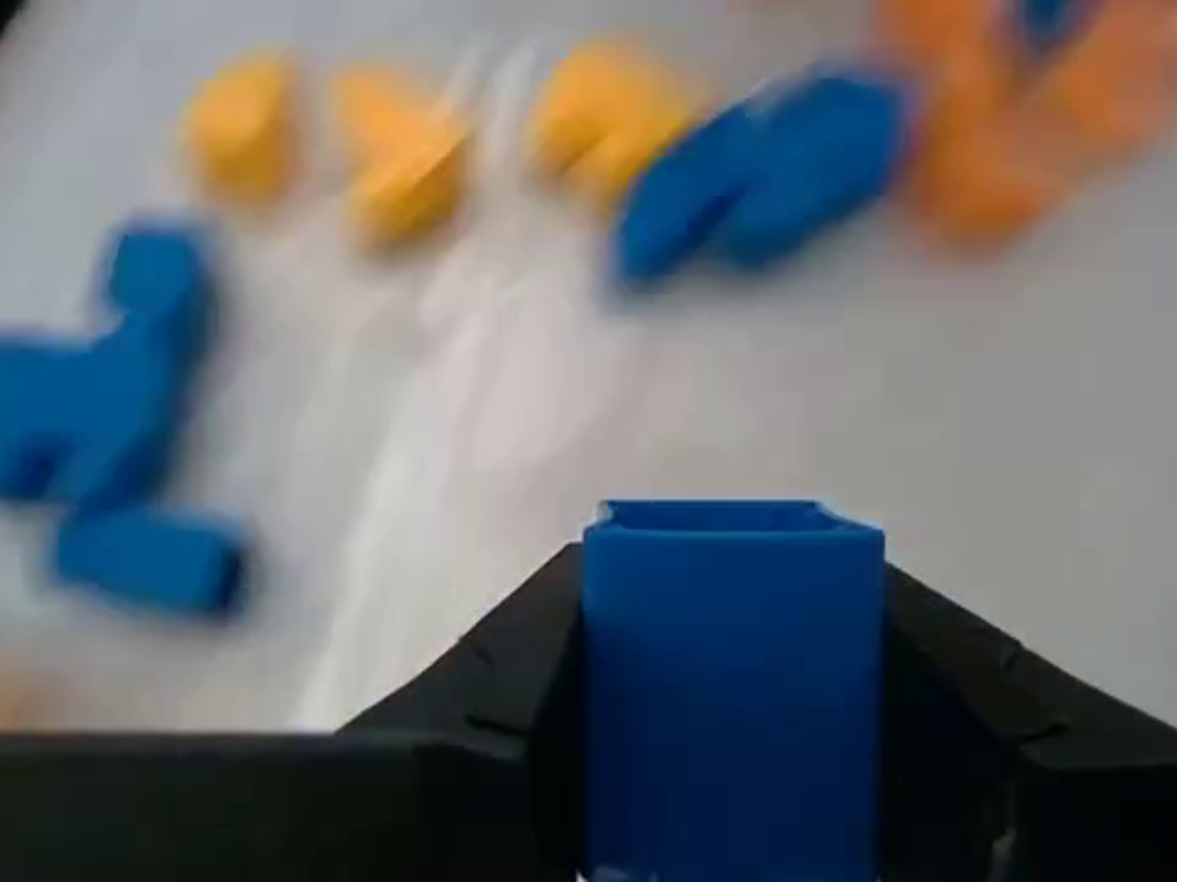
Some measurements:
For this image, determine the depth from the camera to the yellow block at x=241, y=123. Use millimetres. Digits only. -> 317
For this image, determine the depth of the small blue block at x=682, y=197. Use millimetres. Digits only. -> 332
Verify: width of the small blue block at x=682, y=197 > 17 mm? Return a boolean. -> true
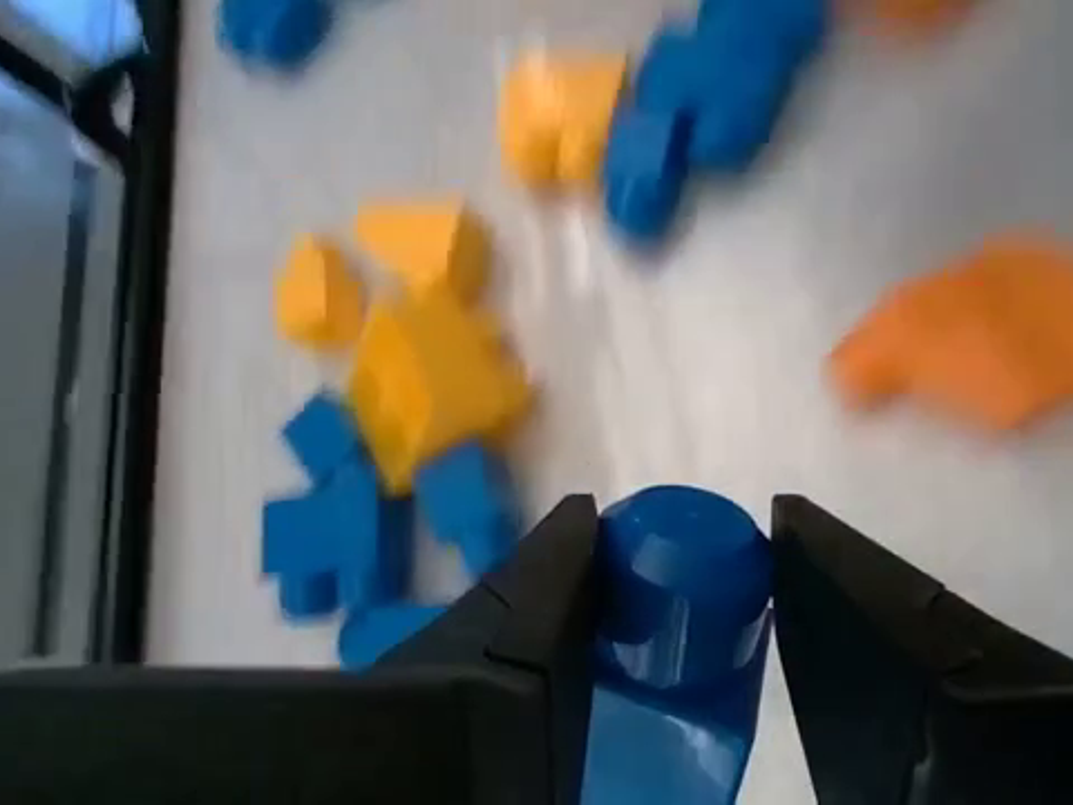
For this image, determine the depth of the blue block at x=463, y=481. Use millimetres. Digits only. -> 307
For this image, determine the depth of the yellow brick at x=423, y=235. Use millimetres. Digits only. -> 352
